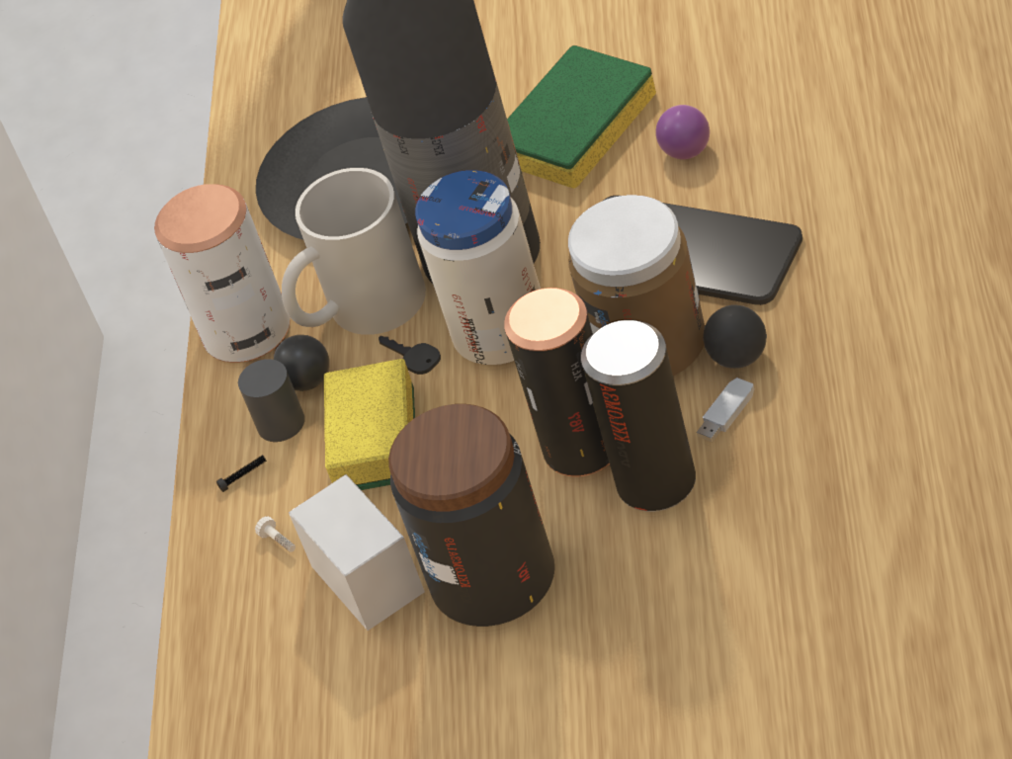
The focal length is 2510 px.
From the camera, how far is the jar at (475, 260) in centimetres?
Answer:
Roughly 166cm from the viewpoint.
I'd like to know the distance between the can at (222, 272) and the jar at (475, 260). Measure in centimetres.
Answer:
I get 19cm.
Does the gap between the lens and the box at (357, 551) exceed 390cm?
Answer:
No.
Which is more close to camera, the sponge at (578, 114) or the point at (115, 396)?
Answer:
I'd say the sponge at (578, 114).
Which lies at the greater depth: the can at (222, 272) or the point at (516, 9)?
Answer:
Probably the point at (516, 9).
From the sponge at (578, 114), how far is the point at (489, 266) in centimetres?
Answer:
roughly 24cm
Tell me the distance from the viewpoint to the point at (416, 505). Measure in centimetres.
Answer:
Maybe 152cm.
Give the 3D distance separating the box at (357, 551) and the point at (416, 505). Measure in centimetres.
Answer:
Approximately 8cm.
